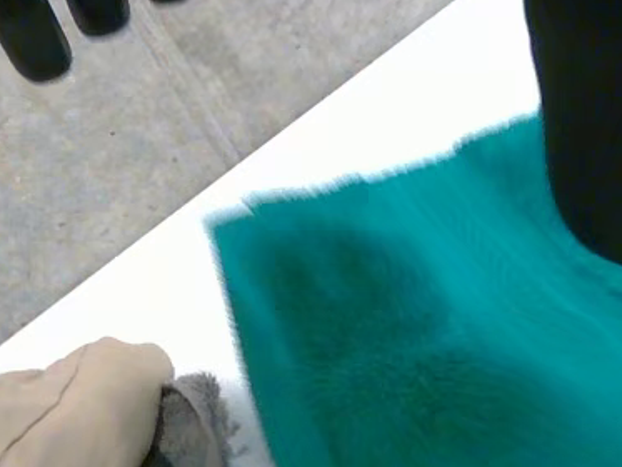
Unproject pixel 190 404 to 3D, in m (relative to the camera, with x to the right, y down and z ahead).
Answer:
(-0.049, 0.070, 0.271)

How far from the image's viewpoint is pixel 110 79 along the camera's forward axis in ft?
1.728

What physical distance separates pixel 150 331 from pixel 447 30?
39.0 cm

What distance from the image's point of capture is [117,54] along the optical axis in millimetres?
526

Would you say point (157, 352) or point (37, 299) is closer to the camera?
point (157, 352)

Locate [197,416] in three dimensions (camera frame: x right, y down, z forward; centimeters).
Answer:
(-4.6, 7.3, 26.7)

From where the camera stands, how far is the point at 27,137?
50.4 centimetres

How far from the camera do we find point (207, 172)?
58.4 centimetres

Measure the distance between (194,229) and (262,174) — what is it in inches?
2.89

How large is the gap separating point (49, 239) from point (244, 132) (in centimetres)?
19.4

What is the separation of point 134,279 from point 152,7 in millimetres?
229

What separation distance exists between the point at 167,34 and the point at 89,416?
1.276ft

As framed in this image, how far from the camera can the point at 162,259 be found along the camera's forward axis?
49.2 centimetres

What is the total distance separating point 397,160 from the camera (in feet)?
1.368

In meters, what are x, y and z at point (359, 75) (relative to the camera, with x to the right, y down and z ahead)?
(0.047, -0.154, 0.631)

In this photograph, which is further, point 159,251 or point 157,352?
point 159,251

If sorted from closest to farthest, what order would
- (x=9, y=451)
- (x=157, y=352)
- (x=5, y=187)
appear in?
(x=9, y=451) → (x=157, y=352) → (x=5, y=187)

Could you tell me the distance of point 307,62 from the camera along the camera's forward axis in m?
0.612

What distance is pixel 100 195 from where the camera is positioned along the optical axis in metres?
0.541

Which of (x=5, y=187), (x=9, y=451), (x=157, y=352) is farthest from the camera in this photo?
(x=5, y=187)

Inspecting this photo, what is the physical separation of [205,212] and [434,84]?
0.206 metres

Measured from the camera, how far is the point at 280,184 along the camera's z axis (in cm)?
49.2

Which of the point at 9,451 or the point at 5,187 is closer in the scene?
the point at 9,451
